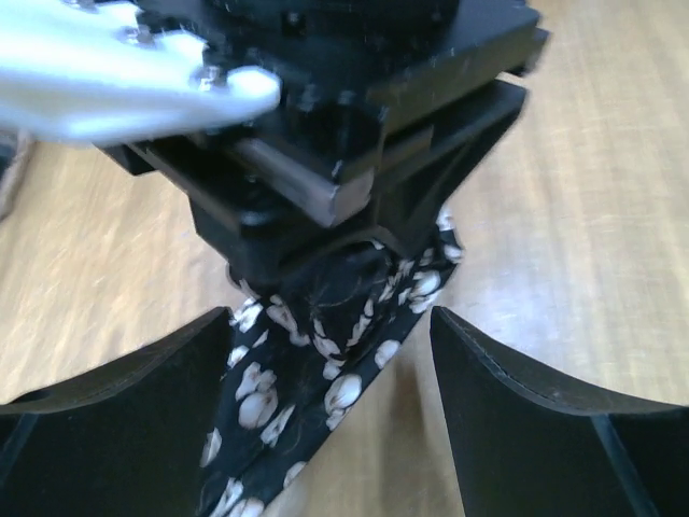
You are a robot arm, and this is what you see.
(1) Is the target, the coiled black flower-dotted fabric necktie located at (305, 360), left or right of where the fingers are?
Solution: Left, judging by the image.
